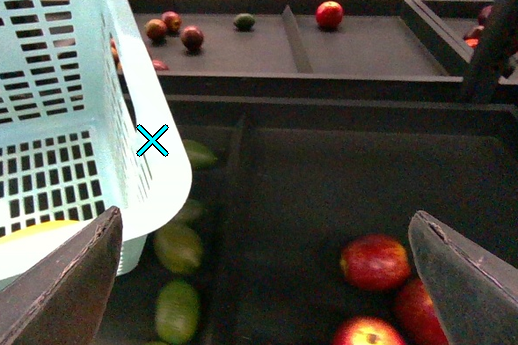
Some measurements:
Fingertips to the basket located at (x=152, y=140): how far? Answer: approx 12.7 centimetres
